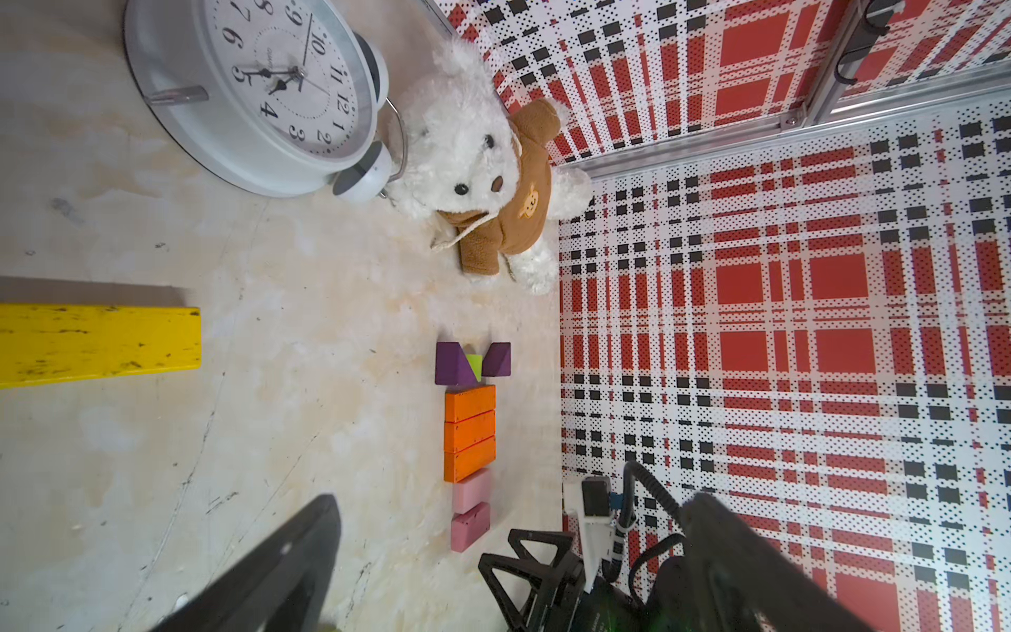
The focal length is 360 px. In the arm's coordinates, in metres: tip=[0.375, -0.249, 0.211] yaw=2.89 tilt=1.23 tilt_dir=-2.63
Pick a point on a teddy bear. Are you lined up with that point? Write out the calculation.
Teddy bear: pixel (482, 178)
Going straight down, the gripper lands at: (162, 465)
Gap right in the picture: about 0.144 m
Gap up in the picture: about 0.207 m
Picture right, in the arm's axes = (cos(yaw), sin(yaw)) = (cos(2.89), sin(2.89)) = (-0.969, 0.249)
Picture up, in the arm's axes = (-sin(yaw), cos(yaw)) = (-0.249, -0.969)
Move = gap right * picture right + gap up * picture up = 0.144 * (-0.969, 0.249) + 0.207 * (-0.249, -0.969) = (-0.191, -0.165) m
Goal = tip + move = (0.375, -0.249) + (-0.191, -0.165) = (0.184, -0.414) m
Length of the move = sqrt((-0.191)^2 + (-0.165)^2) = 0.252 m
Lined up (within 0.02 m)? 0.252 >= 0.02, so no
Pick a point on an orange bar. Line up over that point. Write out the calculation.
Orange bar: pixel (475, 457)
Going straight down, the gripper lands at: (162, 465)
Gap right in the picture: about 0.277 m
Gap up in the picture: about -0.027 m (as if seen from straight overhead; perspective puts the point's pixel above the landing spot)
Picture right, in the arm's axes = (cos(yaw), sin(yaw)) = (cos(2.89), sin(2.89)) = (-0.969, 0.249)
Picture up, in the arm's axes = (-sin(yaw), cos(yaw)) = (-0.249, -0.969)
Move = gap right * picture right + gap up * picture up = 0.277 * (-0.969, 0.249) + (-0.027) * (-0.249, -0.969) = (-0.262, 0.095) m
Goal = tip + move = (0.375, -0.249) + (-0.262, 0.095) = (0.113, -0.154) m
Length of the move = sqrt((-0.262)^2 + 0.095^2) = 0.279 m
Lined up before moving (within 0.02 m)? 0.279 >= 0.02, so no
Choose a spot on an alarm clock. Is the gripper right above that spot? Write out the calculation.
Alarm clock: pixel (261, 82)
Going straight down, the gripper lands at: (162, 465)
Gap right in the picture: about -0.013 m (as if seen from straight overhead; perspective puts the point's pixel right of the landing spot)
Gap up in the picture: about 0.179 m
Picture right, in the arm's axes = (cos(yaw), sin(yaw)) = (cos(2.89), sin(2.89)) = (-0.969, 0.249)
Picture up, in the arm's axes = (-sin(yaw), cos(yaw)) = (-0.249, -0.969)
Move = gap right * picture right + gap up * picture up = -0.013 * (-0.969, 0.249) + 0.179 * (-0.249, -0.969) = (-0.032, -0.177) m
Goal = tip + move = (0.375, -0.249) + (-0.032, -0.177) = (0.343, -0.426) m
Length of the move = sqrt((-0.032)^2 + (-0.177)^2) = 0.180 m
Lined up (within 0.02 m)? 0.180 >= 0.02, so no
